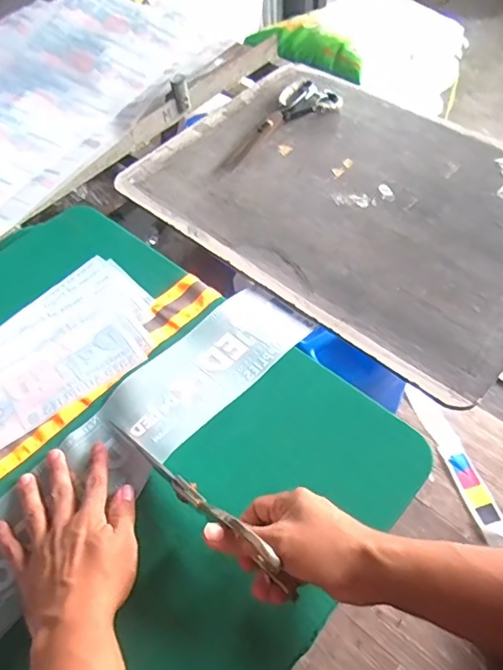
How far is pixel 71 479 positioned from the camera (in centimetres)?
47.9

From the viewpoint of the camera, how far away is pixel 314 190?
0.70 m

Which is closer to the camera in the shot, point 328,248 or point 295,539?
point 295,539

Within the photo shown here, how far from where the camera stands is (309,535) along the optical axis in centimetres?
35.7

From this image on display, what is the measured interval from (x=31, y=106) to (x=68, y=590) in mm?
755

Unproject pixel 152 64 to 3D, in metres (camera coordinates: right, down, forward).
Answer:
(-0.166, -0.452, 0.871)

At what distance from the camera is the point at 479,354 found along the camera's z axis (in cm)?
53.4

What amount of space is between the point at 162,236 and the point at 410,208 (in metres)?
0.34

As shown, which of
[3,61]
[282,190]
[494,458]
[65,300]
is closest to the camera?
[65,300]

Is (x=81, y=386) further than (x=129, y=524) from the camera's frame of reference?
Yes

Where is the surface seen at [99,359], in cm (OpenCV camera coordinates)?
(-16.3, 2.7, 55.7)

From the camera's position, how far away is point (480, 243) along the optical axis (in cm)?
62.8

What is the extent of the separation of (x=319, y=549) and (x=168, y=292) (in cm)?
35.5

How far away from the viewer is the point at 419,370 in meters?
0.53

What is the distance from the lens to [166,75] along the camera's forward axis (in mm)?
858

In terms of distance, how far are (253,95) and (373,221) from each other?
0.34 m

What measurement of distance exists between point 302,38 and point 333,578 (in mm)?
1402

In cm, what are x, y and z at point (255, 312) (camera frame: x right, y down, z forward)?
(0.4, -2.6, 59.1)

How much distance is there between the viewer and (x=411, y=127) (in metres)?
0.76

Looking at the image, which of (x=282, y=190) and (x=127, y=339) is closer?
(x=127, y=339)

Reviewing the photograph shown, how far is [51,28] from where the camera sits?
904mm

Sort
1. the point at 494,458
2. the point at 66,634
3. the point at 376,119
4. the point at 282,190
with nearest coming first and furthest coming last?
the point at 66,634 < the point at 282,190 < the point at 376,119 < the point at 494,458

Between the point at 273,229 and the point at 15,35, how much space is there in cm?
63.2
